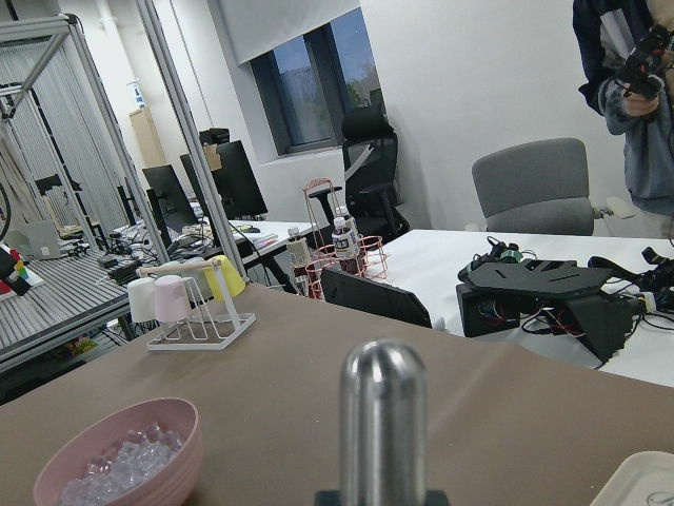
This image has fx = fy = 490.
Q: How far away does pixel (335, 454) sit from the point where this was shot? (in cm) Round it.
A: approximately 62 cm
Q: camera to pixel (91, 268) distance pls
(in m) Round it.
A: approximately 2.33 m
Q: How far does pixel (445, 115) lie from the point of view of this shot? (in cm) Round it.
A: approximately 278 cm
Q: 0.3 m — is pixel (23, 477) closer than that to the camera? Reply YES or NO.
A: NO
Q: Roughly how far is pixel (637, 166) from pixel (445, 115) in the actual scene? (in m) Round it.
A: approximately 1.56 m
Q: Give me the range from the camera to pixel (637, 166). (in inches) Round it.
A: approximately 53 in
